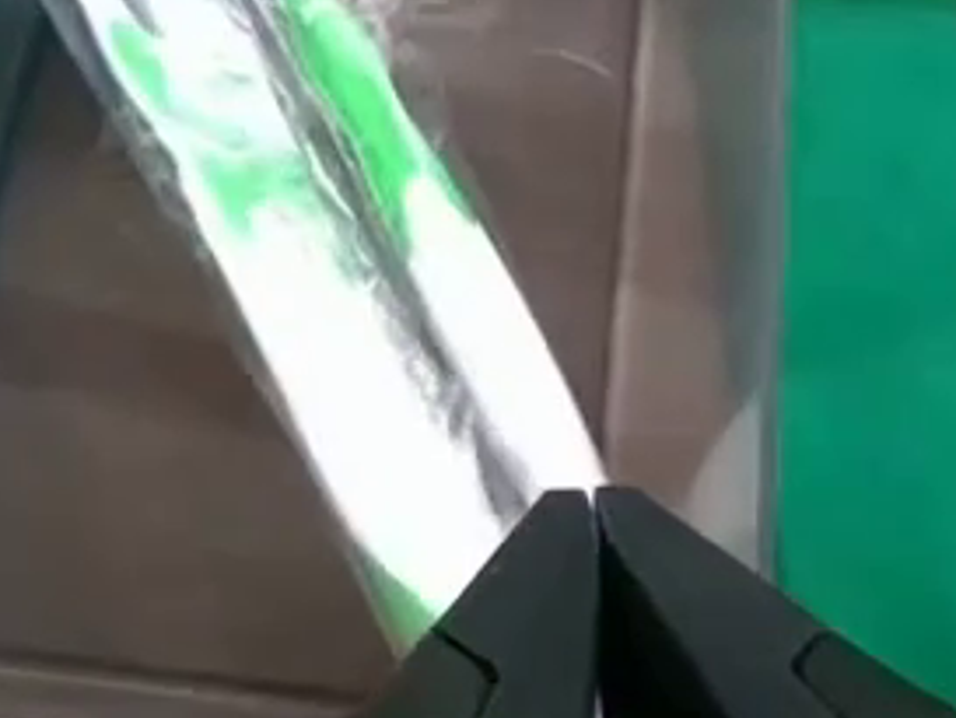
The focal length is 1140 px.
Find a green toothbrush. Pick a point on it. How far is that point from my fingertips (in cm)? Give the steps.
Where the fingertips would meet: pixel (607, 526), depth ≈ 10.9 cm
Green toothbrush: pixel (393, 453), depth ≈ 15.8 cm
Ahead = object depth - fingertip depth = 15.8 - 10.9 = 4.9 cm
Right of the fingertips ≈ -2.5 cm
Down from the fingertips ≈ -0.2 cm
Straight-line distance = √(ahead² + right² + down²) = √(4.9² + (-2.5)² + (-0.2)²) = 5.5 cm
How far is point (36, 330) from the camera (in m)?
0.201
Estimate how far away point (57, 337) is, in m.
0.201
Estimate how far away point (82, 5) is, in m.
0.175
